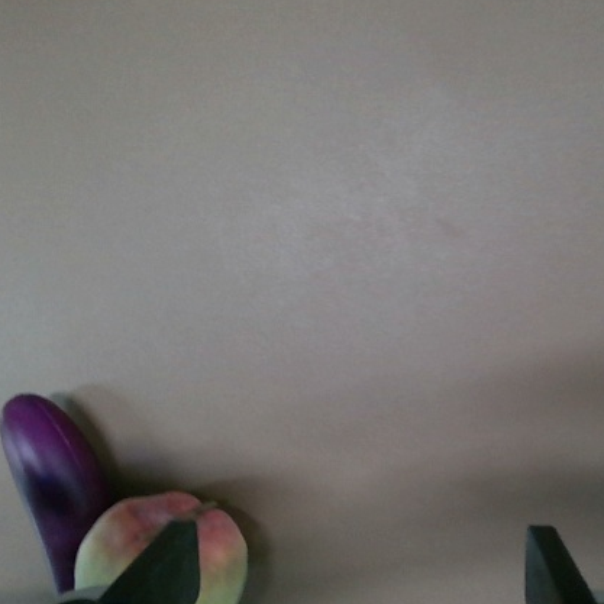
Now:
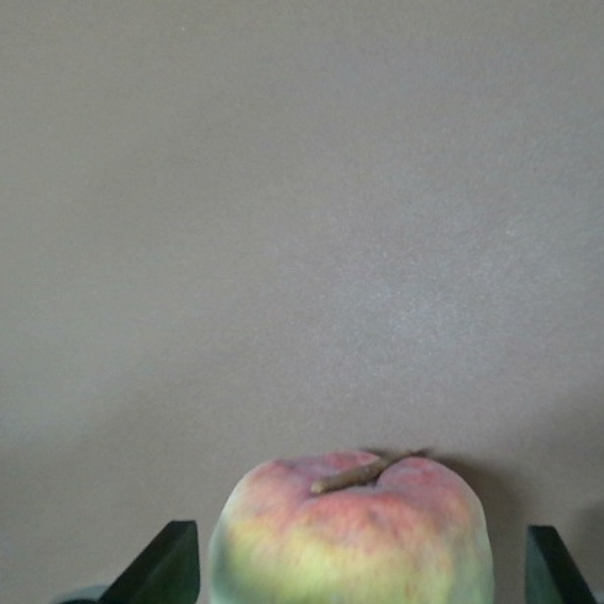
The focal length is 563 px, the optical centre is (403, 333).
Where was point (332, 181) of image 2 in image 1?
[198, 318]
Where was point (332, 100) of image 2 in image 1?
[207, 261]
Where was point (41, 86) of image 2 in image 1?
out of view
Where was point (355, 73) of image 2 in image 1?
[226, 248]
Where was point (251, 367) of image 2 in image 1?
[128, 422]
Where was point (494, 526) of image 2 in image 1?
[258, 555]
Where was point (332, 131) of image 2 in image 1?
[204, 283]
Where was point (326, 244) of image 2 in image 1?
[188, 358]
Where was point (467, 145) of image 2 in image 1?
[286, 324]
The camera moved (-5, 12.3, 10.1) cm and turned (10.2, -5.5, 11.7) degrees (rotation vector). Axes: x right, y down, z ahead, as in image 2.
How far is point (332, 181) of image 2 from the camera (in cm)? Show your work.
Match in image 1: (198, 318)
Lens distortion: small
Without the rotation = (198, 318) rotated by (-10.2, 5.5, -11.7) degrees = (265, 453)
Disparity in y = 453 − 181 = 272 px
Pixels from centre = 453 − 333 = 120 px
Depth = (focal length × move down − pixels from centre × move ahead) ÷ disparity = (563 × 12.3 − 120 × 10.1) ÷ 272 = (6924.9 − 1212) ÷ 272 = 5712.9 ÷ 272 = 21.0 cm
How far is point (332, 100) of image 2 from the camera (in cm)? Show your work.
Match in image 1: (207, 261)
Lens distortion: small
Without the rotation = (207, 261) rotated by (-10.2, 5.5, -11.7) degrees = (266, 396)
Disparity in y = 396 − 100 = 296 px
Pixels from centre = 396 − 333 = 63 px
Depth = (focal length × move down − pixels from centre × move ahead) ÷ disparity = (563 × 12.3 − 63 × 10.1) ÷ 296 = (6924.9 − 636.3) ÷ 296 = 6288.6 ÷ 296 = 21.2 cm
